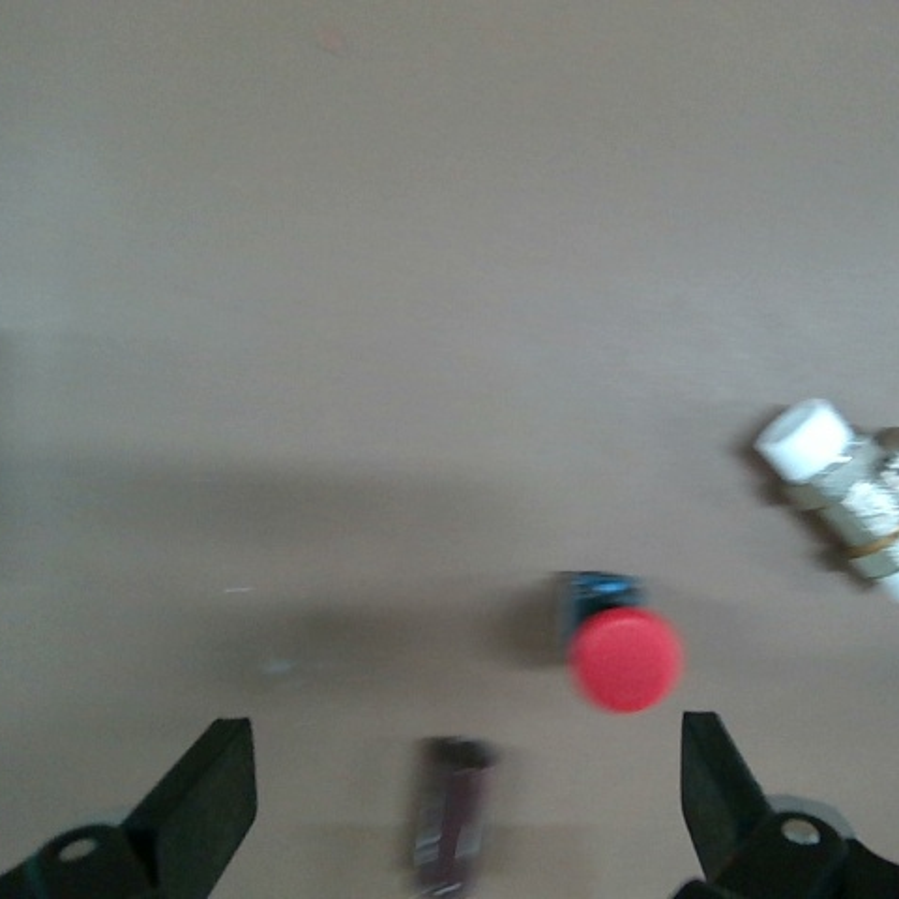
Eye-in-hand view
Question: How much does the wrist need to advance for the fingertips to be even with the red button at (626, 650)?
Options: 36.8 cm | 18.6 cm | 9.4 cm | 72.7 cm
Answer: 9.4 cm

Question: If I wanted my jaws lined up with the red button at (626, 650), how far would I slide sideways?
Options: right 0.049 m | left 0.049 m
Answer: right 0.049 m

